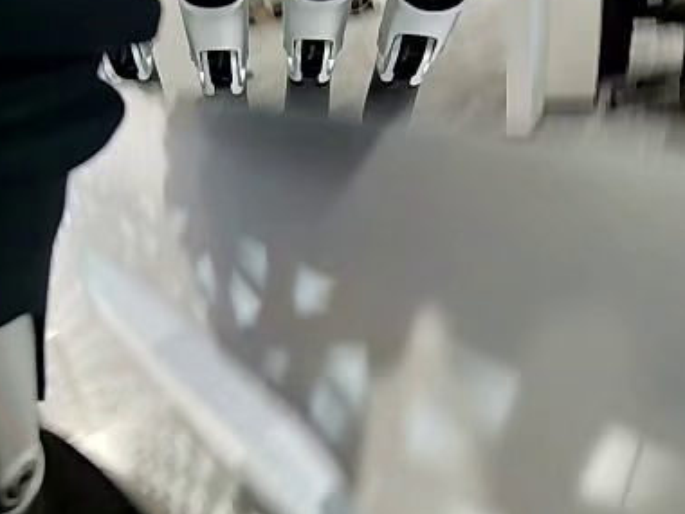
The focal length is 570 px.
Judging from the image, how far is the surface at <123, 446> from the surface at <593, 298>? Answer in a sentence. It comes to 3.7 inches.
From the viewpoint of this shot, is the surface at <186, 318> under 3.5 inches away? No
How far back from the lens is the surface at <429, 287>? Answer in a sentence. It's 4.2 inches away.
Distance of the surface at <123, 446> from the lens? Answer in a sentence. I'd estimate 4.5 inches.
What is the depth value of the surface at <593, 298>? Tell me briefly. About 4.2 inches from the camera.
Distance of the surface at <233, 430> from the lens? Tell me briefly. Roughly 4.3 inches from the viewpoint.
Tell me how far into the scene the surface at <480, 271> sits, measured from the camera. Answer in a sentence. That's 4.2 inches.
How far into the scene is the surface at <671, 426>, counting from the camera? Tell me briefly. Around 3.6 inches.
